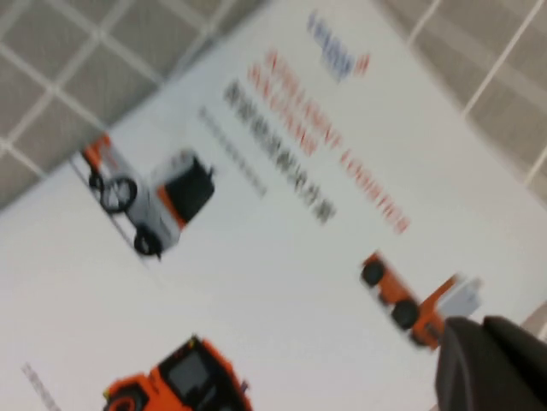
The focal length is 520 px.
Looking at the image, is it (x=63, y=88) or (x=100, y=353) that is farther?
(x=63, y=88)

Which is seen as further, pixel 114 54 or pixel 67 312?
pixel 114 54

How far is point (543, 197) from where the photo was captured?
288 millimetres

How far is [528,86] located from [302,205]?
15.1 centimetres

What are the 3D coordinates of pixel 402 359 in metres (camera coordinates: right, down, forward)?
(0.066, 0.072, 0.265)

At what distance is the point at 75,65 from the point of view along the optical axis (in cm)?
29.8

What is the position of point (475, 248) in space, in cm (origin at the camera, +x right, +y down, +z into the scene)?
(10.9, 1.7, 27.9)

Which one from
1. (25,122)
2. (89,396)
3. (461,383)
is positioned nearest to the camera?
(461,383)

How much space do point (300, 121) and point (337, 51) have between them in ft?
0.157

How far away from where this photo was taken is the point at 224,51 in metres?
0.299

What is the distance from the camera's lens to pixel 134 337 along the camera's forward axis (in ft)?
0.861

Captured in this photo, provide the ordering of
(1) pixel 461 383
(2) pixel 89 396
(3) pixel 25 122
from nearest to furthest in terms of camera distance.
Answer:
(1) pixel 461 383, (2) pixel 89 396, (3) pixel 25 122

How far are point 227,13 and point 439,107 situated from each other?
135 mm

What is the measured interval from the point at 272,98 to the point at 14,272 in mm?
165

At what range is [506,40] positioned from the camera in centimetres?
30.8

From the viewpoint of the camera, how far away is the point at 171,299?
0.268 meters

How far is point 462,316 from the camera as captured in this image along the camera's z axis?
27.0 centimetres

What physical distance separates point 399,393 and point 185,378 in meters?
0.107

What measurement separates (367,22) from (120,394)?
24.4 centimetres

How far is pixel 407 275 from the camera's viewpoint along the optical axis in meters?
0.275

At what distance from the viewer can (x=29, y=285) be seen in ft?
0.876

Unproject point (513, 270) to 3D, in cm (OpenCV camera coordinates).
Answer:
(12.8, 2.8, 27.7)
